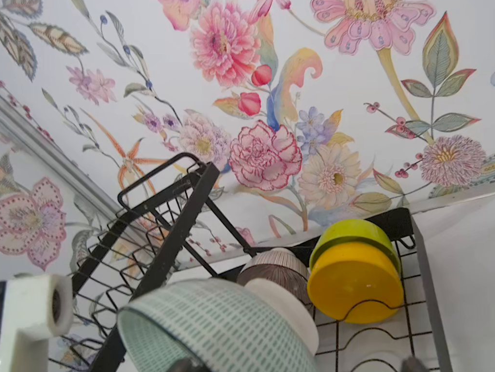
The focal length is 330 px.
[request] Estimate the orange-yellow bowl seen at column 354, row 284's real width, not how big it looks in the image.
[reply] 10.7 centimeters.
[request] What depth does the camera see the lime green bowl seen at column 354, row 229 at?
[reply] 39.3 centimeters.
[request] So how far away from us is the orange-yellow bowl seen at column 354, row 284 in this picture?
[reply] 40.6 centimeters.
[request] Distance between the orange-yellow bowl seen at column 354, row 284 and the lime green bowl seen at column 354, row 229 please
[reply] 6.7 centimeters.
